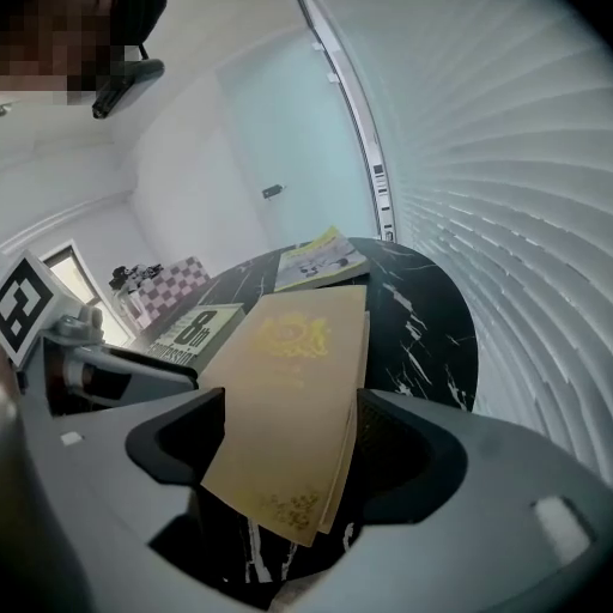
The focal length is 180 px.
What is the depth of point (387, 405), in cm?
6.1
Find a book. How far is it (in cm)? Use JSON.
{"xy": [329, 260], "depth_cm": 37.6}
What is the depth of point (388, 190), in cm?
53.0
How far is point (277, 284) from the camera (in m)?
0.36
